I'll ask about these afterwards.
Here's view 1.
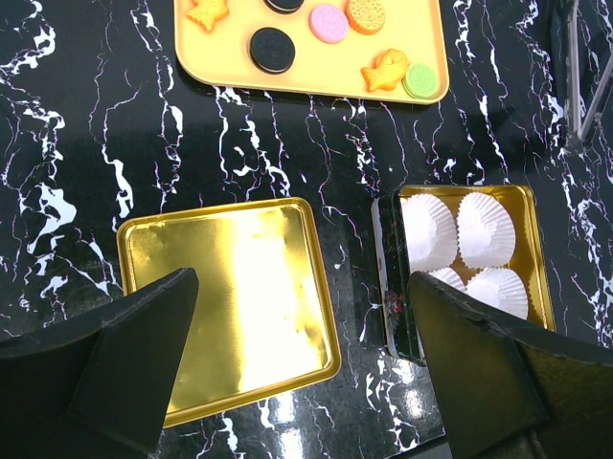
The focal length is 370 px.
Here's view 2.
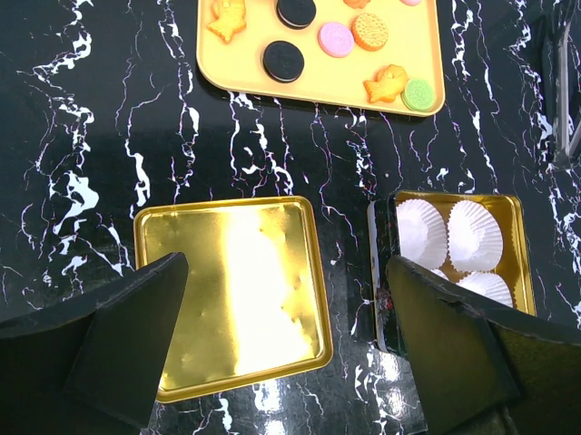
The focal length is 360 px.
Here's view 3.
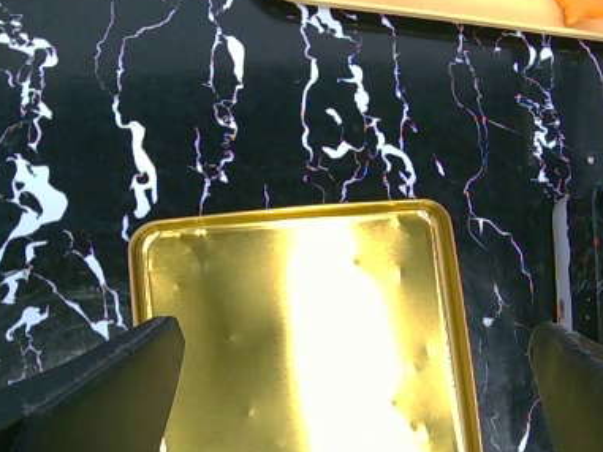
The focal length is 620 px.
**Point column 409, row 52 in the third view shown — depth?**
37.3 cm

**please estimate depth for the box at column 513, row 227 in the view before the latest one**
40.8 cm

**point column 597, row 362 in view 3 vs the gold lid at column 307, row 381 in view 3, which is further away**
The gold lid at column 307, row 381 in view 3

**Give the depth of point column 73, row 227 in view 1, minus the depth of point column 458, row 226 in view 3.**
-4.9 cm

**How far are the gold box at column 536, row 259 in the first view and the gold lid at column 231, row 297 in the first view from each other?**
32.4 cm

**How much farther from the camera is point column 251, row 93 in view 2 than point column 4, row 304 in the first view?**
9.4 cm

